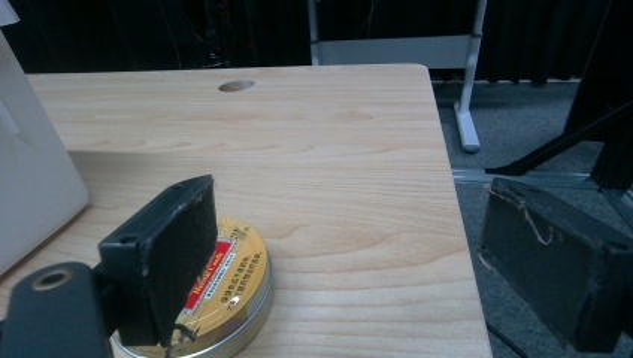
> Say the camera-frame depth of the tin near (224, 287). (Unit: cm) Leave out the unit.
13.3
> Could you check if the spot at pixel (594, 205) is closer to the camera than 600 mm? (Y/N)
N.
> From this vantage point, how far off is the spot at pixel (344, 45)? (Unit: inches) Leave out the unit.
62.1
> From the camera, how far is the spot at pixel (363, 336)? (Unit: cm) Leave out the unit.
13.6
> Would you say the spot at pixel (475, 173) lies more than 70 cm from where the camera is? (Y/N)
Y.
